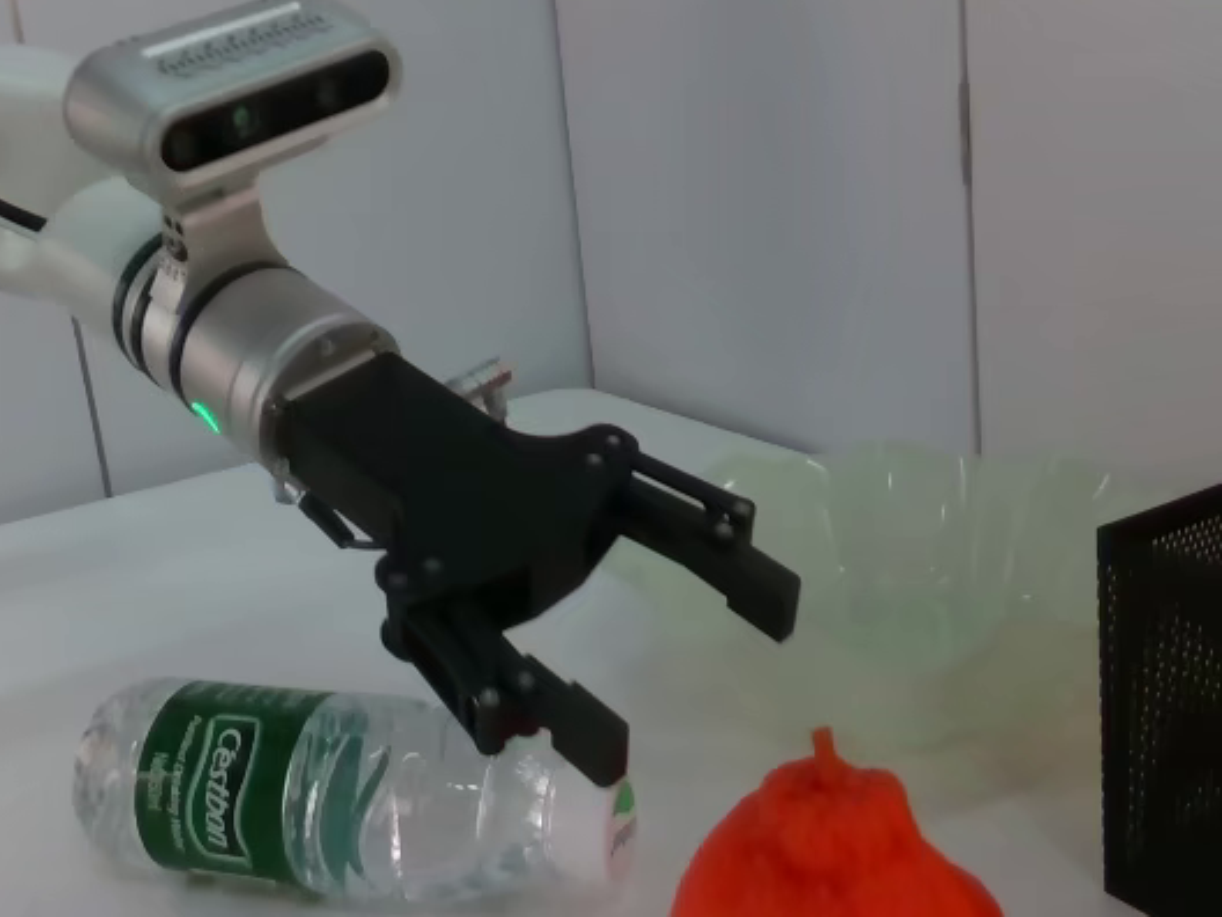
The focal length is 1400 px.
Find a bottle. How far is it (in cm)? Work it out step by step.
Pixel: (334, 795)
Edges: (74, 773), (632, 821)
Apparent span = √((632 - 74)² + (821 - 773)²) = 560 px
Actual span ≈ 18.1 cm
Depth = focal length · actual span / apparent span = 1400 · 18.1 / 560 = 45.3 cm
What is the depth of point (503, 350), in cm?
102.7
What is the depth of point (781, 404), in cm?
84.9
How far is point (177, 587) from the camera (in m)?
0.724
